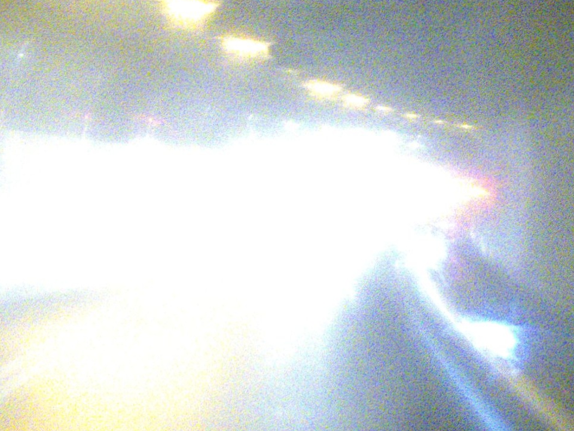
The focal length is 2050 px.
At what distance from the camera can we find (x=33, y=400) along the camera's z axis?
44.2ft

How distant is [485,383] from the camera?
1564 centimetres

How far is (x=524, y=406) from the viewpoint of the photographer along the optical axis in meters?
14.1

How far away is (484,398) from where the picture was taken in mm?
14600

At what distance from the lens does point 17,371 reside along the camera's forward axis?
16355 millimetres

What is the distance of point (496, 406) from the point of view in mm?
13984

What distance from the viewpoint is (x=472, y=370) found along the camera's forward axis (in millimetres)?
16627

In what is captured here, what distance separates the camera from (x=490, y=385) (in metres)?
15.6

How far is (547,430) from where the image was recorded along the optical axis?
1158 centimetres
